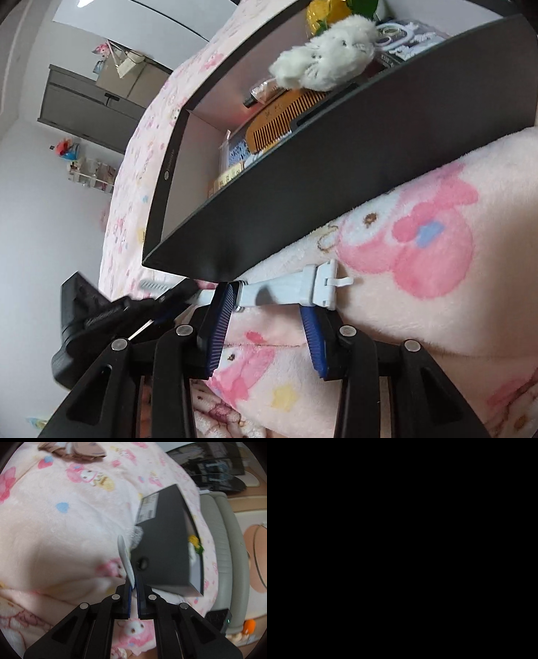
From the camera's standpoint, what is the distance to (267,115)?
0.684ft

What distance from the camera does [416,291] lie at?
0.07 m

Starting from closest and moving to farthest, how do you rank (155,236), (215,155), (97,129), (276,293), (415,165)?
1. (415,165)
2. (276,293)
3. (155,236)
4. (215,155)
5. (97,129)

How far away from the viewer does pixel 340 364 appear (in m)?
0.06

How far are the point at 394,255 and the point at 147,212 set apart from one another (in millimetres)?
527

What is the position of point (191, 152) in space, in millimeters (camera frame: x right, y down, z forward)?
(-91, -80, 248)

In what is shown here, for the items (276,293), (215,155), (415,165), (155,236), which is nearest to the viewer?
(415,165)

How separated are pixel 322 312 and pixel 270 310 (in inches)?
2.16

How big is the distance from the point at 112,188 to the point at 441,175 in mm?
2803

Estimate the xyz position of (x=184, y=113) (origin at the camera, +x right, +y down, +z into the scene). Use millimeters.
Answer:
(-116, -147, 270)

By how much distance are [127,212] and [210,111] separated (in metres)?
0.59

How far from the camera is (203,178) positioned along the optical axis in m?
0.25

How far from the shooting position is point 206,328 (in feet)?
0.25

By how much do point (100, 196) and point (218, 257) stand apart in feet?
8.88

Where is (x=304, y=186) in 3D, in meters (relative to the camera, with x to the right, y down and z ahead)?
(0.016, -0.015, 0.097)

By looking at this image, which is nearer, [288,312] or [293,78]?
[288,312]

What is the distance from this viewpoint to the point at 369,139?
76mm

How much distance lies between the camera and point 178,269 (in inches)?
6.34

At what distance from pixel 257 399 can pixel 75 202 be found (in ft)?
9.02

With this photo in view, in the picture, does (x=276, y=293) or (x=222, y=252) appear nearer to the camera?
(x=276, y=293)

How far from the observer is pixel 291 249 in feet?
0.45

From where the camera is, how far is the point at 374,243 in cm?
8.9
